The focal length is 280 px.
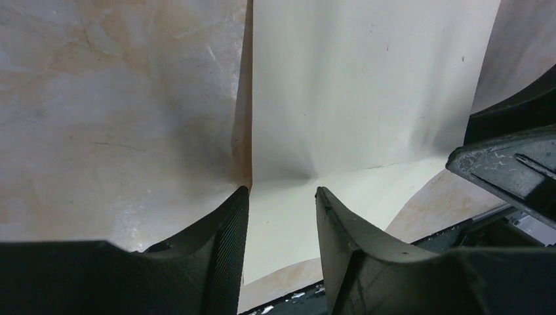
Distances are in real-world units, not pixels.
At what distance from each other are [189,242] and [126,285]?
0.041m

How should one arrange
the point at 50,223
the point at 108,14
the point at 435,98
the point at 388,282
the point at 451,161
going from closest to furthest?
the point at 388,282 < the point at 108,14 < the point at 50,223 < the point at 451,161 < the point at 435,98

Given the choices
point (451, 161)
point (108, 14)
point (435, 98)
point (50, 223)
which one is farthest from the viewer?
point (435, 98)

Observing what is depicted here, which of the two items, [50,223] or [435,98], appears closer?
[50,223]

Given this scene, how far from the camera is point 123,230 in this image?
13.5 cm

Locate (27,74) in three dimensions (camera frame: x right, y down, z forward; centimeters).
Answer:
(-8.1, -2.6, 8.9)

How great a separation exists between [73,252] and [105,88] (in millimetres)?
86

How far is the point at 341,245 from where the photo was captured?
0.282ft

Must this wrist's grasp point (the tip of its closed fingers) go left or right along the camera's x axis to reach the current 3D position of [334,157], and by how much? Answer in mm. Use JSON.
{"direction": "right", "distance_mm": 33}

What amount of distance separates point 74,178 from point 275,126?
9.0 cm

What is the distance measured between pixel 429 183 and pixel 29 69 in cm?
29.5

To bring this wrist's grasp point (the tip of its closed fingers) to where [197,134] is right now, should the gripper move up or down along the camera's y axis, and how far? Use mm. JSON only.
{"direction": "up", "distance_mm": 30}

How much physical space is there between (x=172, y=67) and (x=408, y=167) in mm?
197

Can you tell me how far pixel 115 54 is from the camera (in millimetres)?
98

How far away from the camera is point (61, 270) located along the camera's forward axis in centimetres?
3.2

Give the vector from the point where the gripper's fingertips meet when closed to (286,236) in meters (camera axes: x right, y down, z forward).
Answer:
(0.003, 0.037, 0.052)

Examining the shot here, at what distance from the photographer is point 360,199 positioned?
22.5 centimetres

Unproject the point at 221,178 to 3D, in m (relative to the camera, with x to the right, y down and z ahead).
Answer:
(-0.032, 0.011, 0.148)

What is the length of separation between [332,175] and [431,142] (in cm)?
10.0

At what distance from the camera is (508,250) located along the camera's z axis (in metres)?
0.034

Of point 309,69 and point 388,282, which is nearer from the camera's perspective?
point 388,282

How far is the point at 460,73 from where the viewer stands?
0.204m

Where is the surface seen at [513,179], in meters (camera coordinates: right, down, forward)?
(0.131, 0.012, 0.159)

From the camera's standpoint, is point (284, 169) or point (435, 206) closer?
point (284, 169)

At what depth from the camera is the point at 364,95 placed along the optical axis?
0.167 m

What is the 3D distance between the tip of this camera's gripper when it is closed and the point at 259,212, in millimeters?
32

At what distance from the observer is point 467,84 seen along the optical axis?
0.704ft
